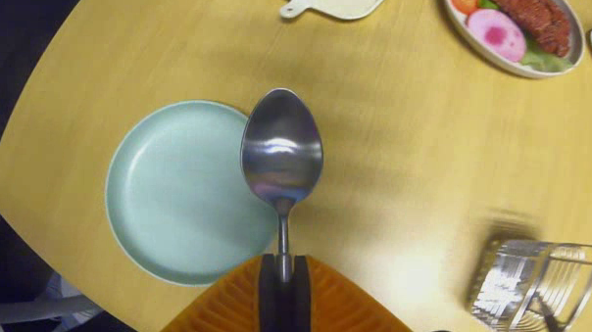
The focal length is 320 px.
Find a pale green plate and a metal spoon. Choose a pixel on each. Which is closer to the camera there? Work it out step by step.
Pale green plate: pixel (191, 221), depth ≈ 30.7 cm
Metal spoon: pixel (283, 153), depth ≈ 15.2 cm
Depths: 15.2 < 30.7
Answer: metal spoon
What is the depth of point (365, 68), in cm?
32.9
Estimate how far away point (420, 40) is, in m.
0.328
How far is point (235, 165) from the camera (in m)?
0.316
